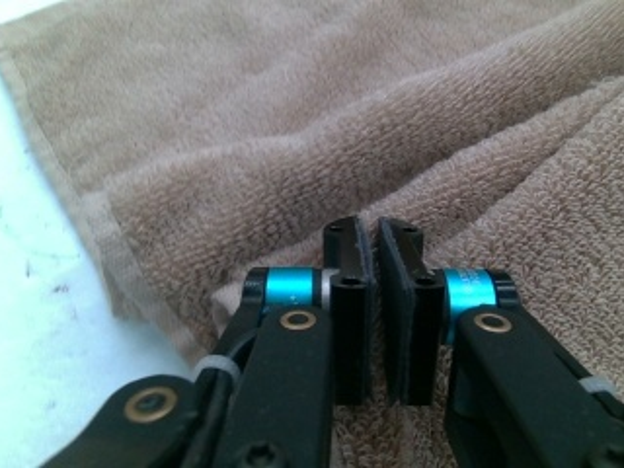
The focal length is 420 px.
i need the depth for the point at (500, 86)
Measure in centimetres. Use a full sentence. The point at (500, 86) appears at a camera distance of 14.1 cm.
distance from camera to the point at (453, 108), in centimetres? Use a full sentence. Seen from the camera, the point at (453, 108) lies at a depth of 13.3 cm.
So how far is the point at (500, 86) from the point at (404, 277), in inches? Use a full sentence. A straight line from the point at (500, 86) to the point at (404, 277) would be 3.8 in long.
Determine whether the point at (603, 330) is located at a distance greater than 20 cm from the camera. No.
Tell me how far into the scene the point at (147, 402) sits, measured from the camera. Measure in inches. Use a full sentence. The point at (147, 402) sits 2.3 in from the camera.
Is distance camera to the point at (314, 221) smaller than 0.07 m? No.
